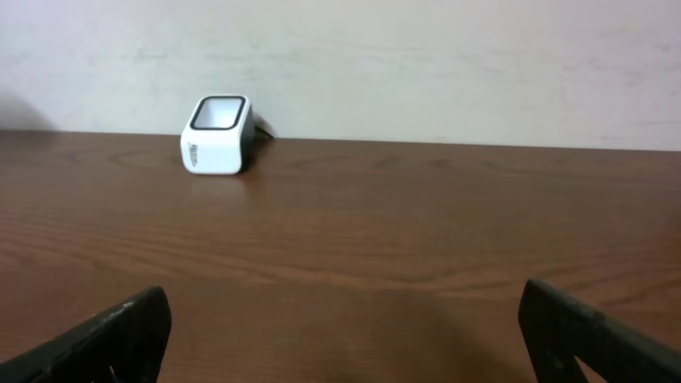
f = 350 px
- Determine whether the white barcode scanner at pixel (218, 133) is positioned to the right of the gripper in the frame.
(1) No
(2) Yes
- 1
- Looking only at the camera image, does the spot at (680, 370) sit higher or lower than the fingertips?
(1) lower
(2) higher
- 1
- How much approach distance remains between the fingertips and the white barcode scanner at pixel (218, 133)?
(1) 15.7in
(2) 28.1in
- 1
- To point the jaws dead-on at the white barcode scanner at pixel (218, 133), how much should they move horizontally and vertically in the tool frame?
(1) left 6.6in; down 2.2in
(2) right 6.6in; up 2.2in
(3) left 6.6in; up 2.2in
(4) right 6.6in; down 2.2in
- 1
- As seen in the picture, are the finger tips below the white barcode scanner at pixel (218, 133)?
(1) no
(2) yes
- 2
